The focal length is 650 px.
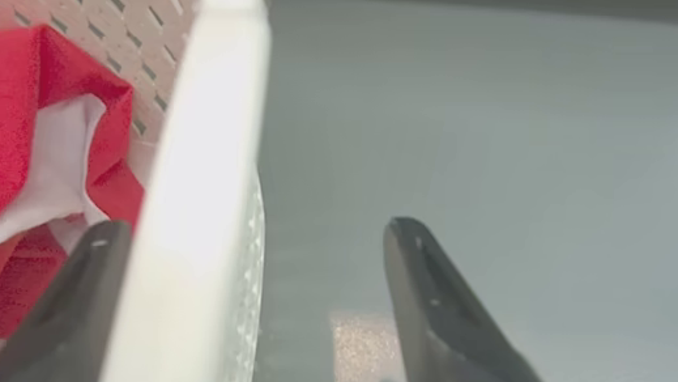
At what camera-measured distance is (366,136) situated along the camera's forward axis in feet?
0.839

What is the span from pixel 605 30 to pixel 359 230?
0.123 m

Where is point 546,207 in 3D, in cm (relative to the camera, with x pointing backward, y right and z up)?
(-23.8, 7.4, -0.6)

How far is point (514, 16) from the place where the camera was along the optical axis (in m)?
0.268

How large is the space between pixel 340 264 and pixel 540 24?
0.411ft

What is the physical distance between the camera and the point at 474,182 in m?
0.245

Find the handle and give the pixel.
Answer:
(187,226)

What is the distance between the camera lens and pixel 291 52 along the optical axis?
0.882ft

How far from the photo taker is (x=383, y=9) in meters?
0.277

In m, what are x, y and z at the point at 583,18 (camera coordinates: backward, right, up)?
(-0.263, 0.095, 0.067)

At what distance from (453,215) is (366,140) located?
45mm

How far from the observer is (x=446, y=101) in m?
0.259

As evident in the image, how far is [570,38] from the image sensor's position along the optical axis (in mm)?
261

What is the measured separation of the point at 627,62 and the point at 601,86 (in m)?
0.014

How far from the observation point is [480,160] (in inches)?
9.75
